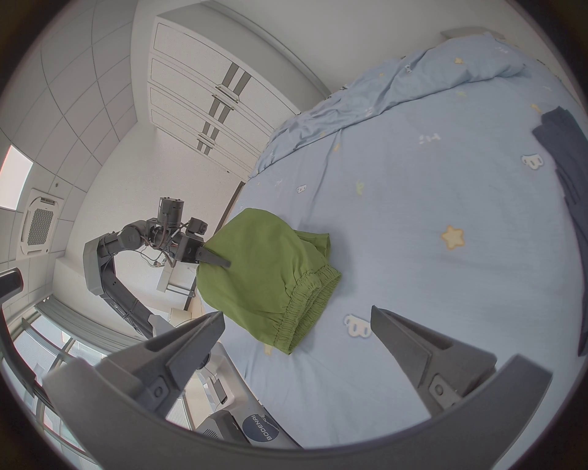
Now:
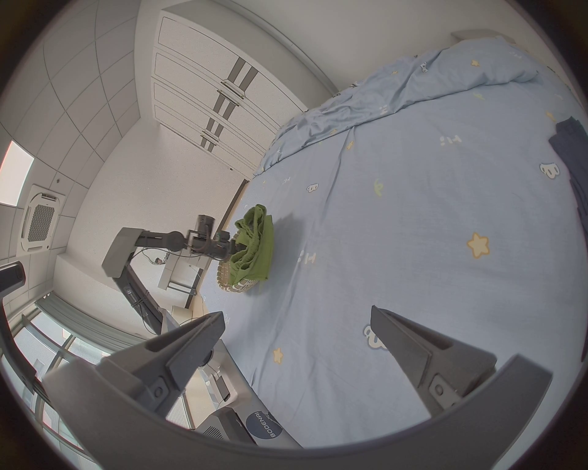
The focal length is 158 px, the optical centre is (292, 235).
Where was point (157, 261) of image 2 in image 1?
[156, 263]
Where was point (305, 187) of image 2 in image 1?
[295, 188]
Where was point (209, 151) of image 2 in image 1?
[206, 154]
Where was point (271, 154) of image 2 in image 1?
[265, 156]
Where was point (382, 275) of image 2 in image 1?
[361, 268]
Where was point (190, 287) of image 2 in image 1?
[189, 289]
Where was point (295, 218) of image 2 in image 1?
[286, 218]
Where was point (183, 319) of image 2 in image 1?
[182, 320]
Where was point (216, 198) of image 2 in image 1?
[214, 200]
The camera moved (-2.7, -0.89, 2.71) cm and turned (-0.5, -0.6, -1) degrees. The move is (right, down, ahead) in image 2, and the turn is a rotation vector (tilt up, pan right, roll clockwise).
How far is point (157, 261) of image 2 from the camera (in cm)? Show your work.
In image 1: (156, 263)
Lens distortion: too large to triangulate
Depth by eye ≈ 243.8 cm
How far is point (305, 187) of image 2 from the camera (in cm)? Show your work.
In image 1: (295, 188)
Lens distortion: small
With the camera's turn undone = (295, 188) rotated by (0.5, 0.6, 1) degrees = (297, 187)
Disparity in x = 297 - 305 = -8 px, too small to triangulate
Depth by eye ≈ 55.3 cm
